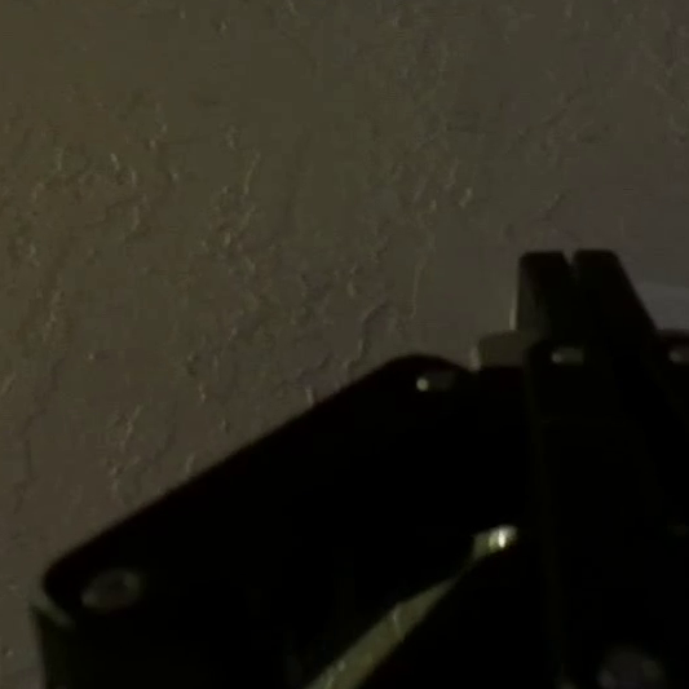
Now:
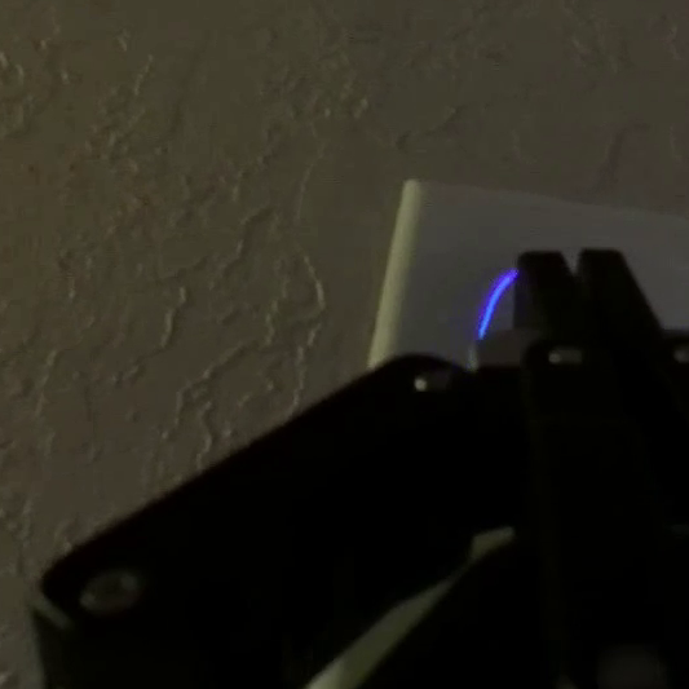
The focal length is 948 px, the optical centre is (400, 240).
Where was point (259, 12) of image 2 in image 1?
[357, 103]
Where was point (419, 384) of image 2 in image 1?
on the gripper
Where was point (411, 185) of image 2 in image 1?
hidden
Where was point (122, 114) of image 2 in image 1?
[234, 212]
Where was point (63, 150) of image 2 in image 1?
[181, 251]
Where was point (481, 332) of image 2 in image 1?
hidden
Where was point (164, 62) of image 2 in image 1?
[270, 158]
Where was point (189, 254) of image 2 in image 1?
[312, 353]
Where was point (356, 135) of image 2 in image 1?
[463, 225]
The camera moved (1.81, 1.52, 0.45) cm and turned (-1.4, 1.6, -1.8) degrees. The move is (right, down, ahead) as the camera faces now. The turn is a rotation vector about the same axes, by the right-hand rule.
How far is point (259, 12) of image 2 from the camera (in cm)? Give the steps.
In image 1: (357, 103)
Lens distortion: small
Corrected for the turn = (357, 103) rotated by (1.4, -1.6, 1.8) degrees = (335, 77)
Shift in x = 335 - 259 = 76 px
Pixels from centre = 335 - 400 = -65 px
Depth = (focal length · move right - pixels from centre · move ahead) / shift = (948 · 1.81 - (-65) · 0.45) / 76 = (1715.88 - (-29.25)) / 76 = 1745.13 / 76 = 23.0 cm
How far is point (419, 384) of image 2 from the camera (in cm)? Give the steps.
In image 1: it moves with the camera, so can't triangulate
Estimated depth ≈ 11.9 cm
